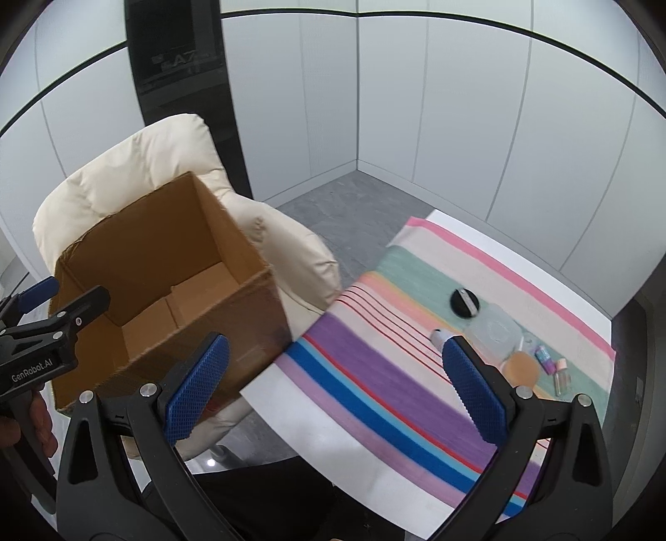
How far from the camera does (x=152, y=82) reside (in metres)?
0.571

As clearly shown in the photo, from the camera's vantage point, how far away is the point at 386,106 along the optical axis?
1.182m

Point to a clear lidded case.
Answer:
(496, 332)

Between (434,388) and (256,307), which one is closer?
(256,307)

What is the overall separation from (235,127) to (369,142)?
0.813m

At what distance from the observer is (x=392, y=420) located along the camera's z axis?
10.72 inches

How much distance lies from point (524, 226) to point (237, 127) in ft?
4.492

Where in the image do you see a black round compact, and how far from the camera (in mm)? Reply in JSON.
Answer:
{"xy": [465, 303], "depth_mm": 371}

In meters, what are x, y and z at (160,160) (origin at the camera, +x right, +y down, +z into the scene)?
(-0.396, -0.231, 0.455)

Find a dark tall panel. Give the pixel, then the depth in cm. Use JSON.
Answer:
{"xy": [183, 67], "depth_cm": 61.8}

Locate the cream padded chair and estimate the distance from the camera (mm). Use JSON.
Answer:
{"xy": [137, 175], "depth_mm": 436}

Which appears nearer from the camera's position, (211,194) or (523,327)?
(211,194)

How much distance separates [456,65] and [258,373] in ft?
4.168

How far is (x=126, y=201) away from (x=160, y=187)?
0.218 metres

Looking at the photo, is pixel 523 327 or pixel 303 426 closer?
pixel 303 426

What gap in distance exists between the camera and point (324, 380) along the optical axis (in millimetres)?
313

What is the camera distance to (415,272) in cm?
43.4

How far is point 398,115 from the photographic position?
45.86 inches

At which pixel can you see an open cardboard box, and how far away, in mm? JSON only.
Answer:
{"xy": [137, 246], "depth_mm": 349}

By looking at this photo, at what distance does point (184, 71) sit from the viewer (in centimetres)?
63.4

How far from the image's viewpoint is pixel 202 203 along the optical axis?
393mm

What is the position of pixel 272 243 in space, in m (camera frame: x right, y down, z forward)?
(-0.109, -0.032, 0.440)

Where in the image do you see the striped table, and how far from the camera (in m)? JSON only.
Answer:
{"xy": [375, 387], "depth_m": 0.304}
